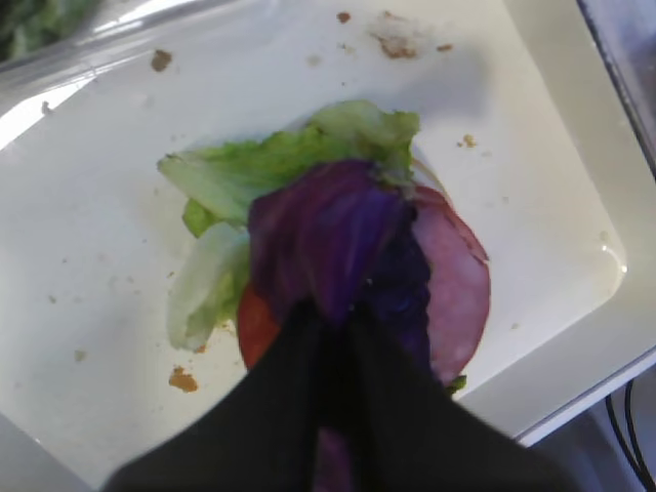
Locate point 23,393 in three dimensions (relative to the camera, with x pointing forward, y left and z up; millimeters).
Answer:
(188, 114, -63)

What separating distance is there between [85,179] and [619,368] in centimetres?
20.7

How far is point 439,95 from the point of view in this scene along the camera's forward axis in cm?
17.5

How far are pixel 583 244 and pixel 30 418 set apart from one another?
22.6 cm

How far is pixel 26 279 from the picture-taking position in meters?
0.175

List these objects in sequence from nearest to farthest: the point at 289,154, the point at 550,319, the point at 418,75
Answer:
the point at 289,154, the point at 418,75, the point at 550,319

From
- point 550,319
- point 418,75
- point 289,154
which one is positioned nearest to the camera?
point 289,154

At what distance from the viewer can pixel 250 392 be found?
7.8 cm

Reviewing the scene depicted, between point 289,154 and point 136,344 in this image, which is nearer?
point 289,154

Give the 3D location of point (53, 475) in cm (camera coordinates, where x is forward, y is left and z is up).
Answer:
(20.2, 11.0, -10.1)

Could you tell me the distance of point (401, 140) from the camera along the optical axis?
153 mm

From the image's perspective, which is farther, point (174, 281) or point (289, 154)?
point (174, 281)

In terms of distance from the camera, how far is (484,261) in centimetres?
15.2

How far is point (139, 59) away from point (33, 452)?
0.156 m

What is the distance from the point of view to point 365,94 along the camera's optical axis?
17.1cm

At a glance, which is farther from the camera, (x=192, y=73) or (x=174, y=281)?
(x=174, y=281)

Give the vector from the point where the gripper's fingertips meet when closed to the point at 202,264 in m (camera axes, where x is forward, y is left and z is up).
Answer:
(0.025, 0.038, 0.016)

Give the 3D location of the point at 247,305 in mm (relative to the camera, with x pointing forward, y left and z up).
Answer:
(137, 22, -23)

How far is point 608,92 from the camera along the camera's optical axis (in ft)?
0.536

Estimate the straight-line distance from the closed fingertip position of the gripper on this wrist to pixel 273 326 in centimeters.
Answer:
1.7

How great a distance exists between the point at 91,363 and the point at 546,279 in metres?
0.180

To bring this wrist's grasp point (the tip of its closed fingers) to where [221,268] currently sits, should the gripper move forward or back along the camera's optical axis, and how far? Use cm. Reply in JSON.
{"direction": "forward", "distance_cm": 2.4}

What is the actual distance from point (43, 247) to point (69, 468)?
9.4 centimetres

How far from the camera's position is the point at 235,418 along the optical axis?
7.0 cm

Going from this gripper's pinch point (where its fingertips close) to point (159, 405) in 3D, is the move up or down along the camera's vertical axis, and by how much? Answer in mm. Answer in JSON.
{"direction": "down", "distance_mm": 44}

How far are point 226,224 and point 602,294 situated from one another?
16.2 cm

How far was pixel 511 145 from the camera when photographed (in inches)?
7.28
